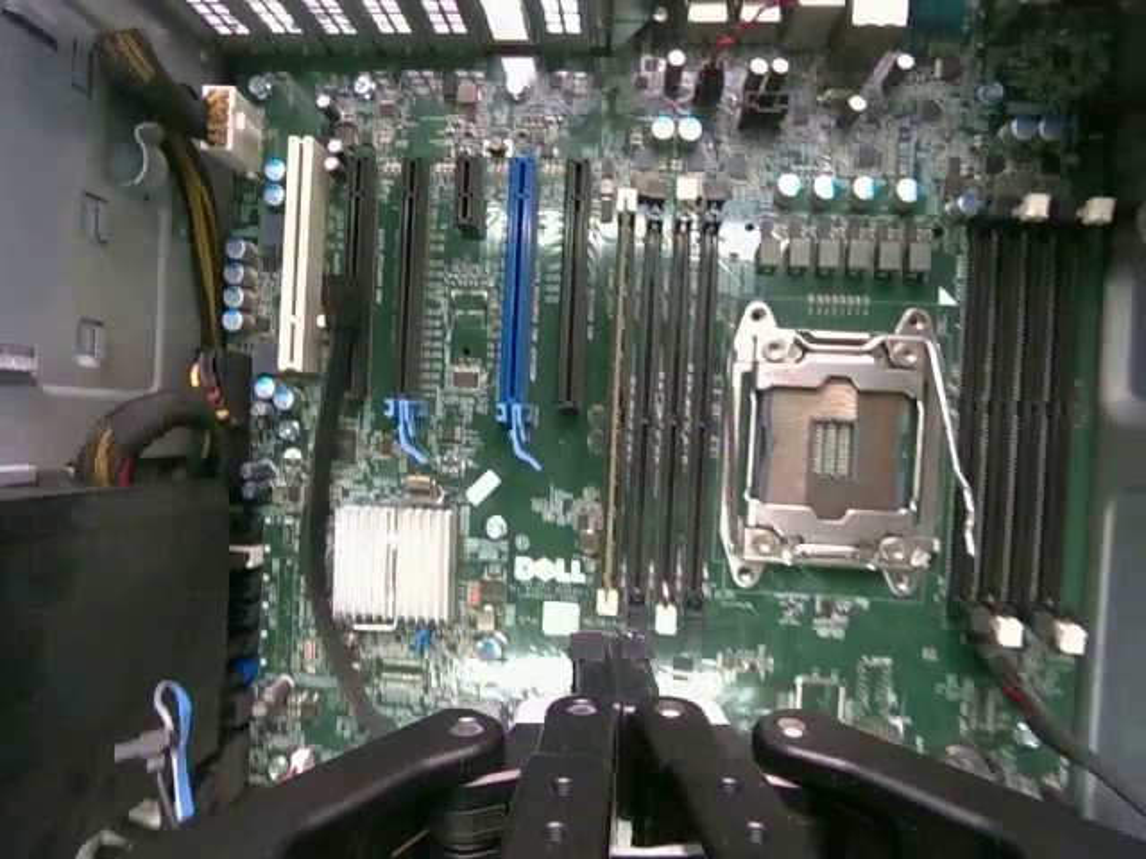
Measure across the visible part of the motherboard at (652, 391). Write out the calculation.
True span ≈ 30.7 cm
Edges: (255, 385), (1093, 398)
Apparent span = √((1093 − 255)² + (398 − 385)²) = 838 px
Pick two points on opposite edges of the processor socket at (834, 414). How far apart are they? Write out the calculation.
True span ≈ 8.4 cm
Edges: (827, 564), (838, 332)
Apparent span = √((838 − 827)² + (564 − 332)²) = 232 px
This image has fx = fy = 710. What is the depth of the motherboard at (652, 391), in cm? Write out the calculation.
Distance from the camera = focal length × true span / apparent span = 710 × 30.7 / 838 = 26.0 cm
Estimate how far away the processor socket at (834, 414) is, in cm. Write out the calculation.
Distance from the camera = focal length × true span / apparent span = 710 × 8.4 / 232 = 25.7 cm
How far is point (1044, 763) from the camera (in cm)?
25.3
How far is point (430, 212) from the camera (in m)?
0.27
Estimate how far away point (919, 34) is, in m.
0.25
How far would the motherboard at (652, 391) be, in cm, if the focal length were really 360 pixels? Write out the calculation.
Distance from the camera = focal length × true span / apparent span = 360 × 30.7 / 838 = 13.2 cm
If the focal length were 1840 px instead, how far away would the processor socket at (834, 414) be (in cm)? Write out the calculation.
Distance from the camera = focal length × true span / apparent span = 1840 × 8.4 / 232 = 66.6 cm
